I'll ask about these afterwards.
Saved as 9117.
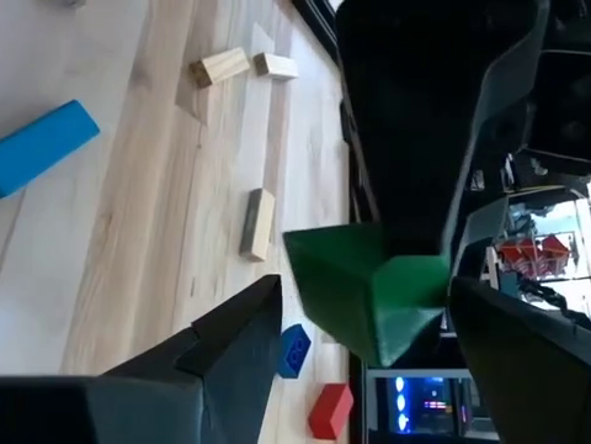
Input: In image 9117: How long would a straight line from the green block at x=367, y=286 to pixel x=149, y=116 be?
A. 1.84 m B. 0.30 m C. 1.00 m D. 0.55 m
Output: B. 0.30 m
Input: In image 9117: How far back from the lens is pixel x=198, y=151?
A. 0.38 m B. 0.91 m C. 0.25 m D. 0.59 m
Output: A. 0.38 m
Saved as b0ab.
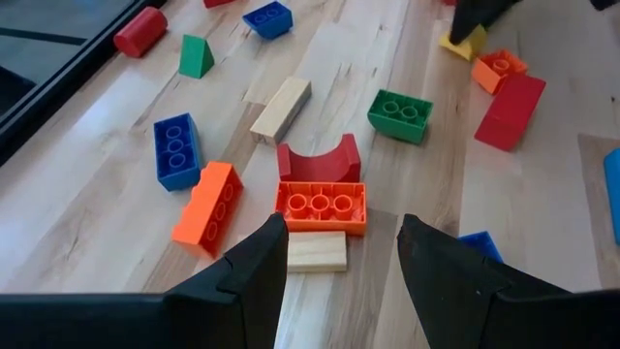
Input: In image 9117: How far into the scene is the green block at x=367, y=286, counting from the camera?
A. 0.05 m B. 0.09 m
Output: B. 0.09 m
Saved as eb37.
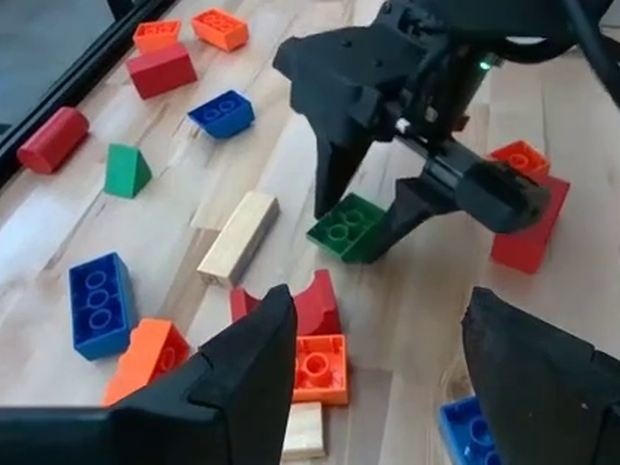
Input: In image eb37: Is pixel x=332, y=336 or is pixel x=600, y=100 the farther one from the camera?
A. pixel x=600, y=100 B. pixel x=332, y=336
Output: A. pixel x=600, y=100
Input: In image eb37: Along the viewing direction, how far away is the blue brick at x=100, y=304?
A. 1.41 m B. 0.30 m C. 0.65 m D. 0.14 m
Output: B. 0.30 m
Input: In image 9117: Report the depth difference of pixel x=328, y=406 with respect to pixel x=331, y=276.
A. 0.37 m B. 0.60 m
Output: A. 0.37 m
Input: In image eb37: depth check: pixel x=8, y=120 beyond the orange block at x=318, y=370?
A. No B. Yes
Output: B. Yes
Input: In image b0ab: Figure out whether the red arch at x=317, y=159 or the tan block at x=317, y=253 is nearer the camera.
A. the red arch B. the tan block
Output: B. the tan block
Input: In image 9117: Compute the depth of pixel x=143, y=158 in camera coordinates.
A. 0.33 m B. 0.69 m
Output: A. 0.33 m
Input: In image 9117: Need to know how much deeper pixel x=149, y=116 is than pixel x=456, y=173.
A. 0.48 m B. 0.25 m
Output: B. 0.25 m
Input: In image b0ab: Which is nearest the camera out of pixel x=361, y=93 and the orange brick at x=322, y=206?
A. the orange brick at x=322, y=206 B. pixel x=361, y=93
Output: A. the orange brick at x=322, y=206
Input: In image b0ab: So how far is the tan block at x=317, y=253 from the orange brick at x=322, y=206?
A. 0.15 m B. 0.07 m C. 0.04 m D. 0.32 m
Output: C. 0.04 m
